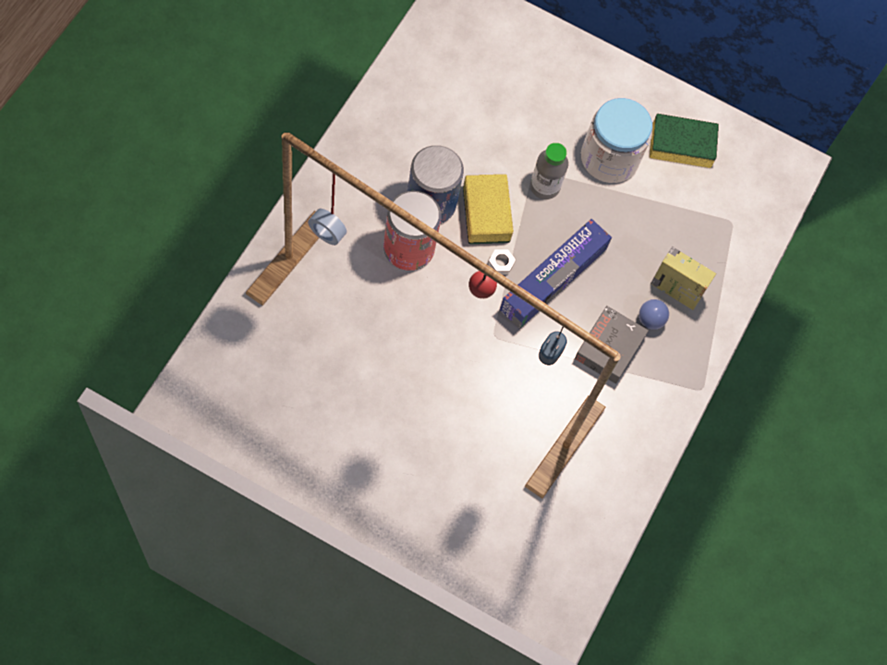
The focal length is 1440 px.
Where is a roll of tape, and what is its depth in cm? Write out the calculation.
Position in the image: (327, 226)
Endpoints: (313, 214), (341, 238)
Span in the image = √((341 − 313)² + (238 − 214)²) = 37 px
Actual span ≈ 4.6 cm
Distance = focal length × actual span ÷ span in the image = 1440 × 4.6 ÷ 37 = 179.0 cm
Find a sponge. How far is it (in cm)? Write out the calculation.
Position in the image: (488, 209)
Endpoints: (484, 174), (491, 243)
Span in the image = √((491 − 484)² + (243 − 174)²) = 69 px
Actual span ≈ 10.2 cm
Distance = focal length × actual span ÷ span in the image = 1440 × 10.2 ÷ 69 = 212.9 cm
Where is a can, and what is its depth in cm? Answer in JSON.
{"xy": [407, 238], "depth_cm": 195.4}
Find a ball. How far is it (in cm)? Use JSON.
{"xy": [653, 314], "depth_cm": 201.4}
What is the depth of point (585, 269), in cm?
207.5
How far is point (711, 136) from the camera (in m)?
2.14
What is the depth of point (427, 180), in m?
1.98
